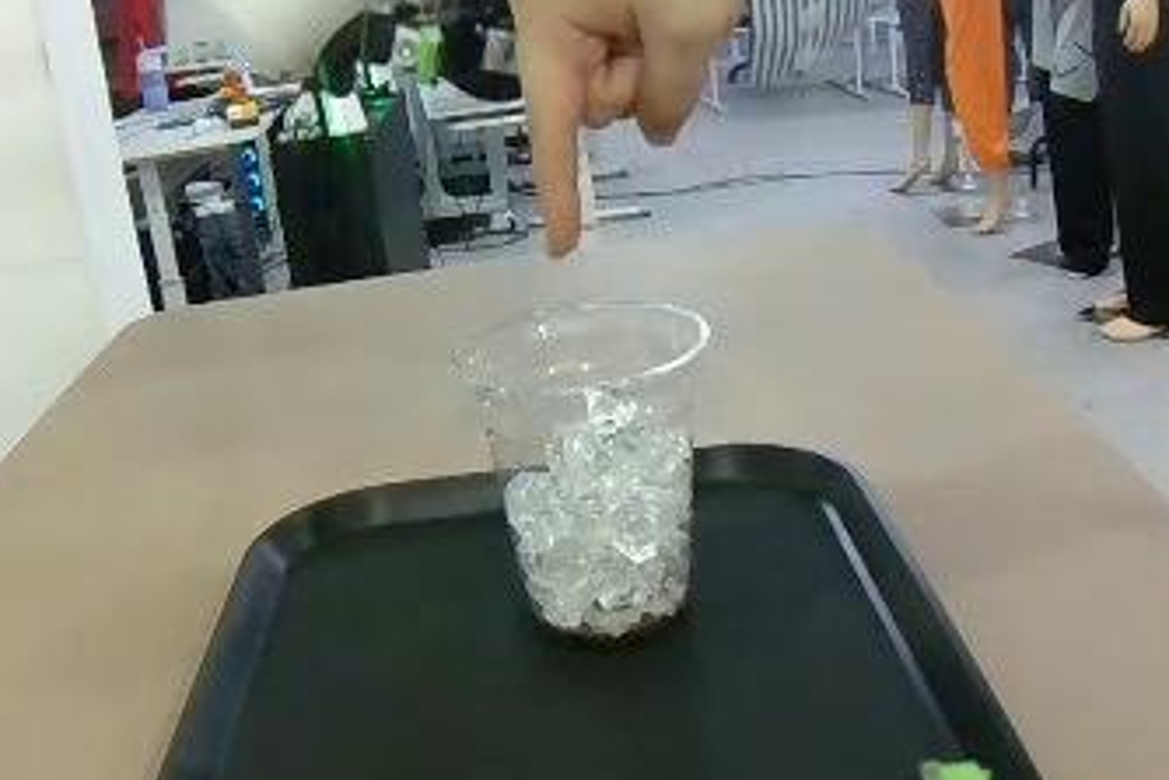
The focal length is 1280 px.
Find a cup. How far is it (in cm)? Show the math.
Pixel: (586, 459)
Opposite edges: (589, 306), (589, 634)
Size in the image = 634 - 306 = 328 px
Actual size ≈ 11.5 cm
Distance from the camera = focal length * actual size / size in the image = 1280 * 11.5 / 328 = 44.9 cm
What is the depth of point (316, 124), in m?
3.12
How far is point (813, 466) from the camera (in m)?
0.51
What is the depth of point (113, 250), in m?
2.02
